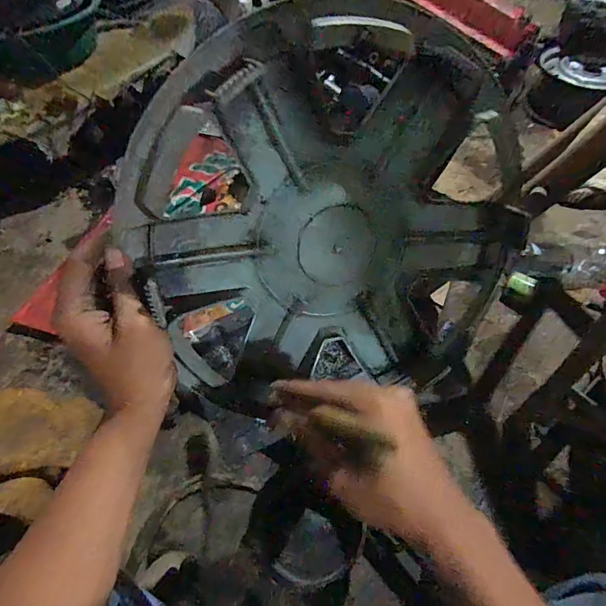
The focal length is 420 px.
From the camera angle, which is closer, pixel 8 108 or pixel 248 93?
pixel 248 93

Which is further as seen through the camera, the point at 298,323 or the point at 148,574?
the point at 148,574

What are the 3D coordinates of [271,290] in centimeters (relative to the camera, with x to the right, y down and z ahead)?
(-2.8, -1.1, 38.3)

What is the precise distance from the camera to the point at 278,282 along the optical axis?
0.38 metres

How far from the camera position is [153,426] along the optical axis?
1.040 ft

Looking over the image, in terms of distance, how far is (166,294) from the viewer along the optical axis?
1.085 ft

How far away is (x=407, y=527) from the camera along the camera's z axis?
0.27 meters

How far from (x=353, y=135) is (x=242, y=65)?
0.350 ft

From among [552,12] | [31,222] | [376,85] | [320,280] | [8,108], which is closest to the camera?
[376,85]

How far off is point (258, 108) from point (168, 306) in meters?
0.17

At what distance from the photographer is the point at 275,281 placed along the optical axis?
381mm

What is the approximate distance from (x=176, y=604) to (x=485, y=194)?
78.1cm

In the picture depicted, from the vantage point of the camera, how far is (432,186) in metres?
0.39

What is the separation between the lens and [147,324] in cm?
29.4

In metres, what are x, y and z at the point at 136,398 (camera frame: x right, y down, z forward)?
(-0.120, 0.068, 0.301)

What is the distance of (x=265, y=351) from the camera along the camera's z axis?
0.40 metres

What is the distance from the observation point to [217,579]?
28.35 inches

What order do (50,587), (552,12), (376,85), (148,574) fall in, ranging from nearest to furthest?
(50,587) < (376,85) < (148,574) < (552,12)

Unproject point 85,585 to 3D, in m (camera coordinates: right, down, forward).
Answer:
(-0.148, 0.192, 0.282)

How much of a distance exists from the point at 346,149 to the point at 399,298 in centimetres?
15.9

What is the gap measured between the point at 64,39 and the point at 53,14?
0.06 meters

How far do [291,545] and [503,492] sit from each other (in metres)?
0.42

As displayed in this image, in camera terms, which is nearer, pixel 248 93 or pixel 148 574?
pixel 248 93
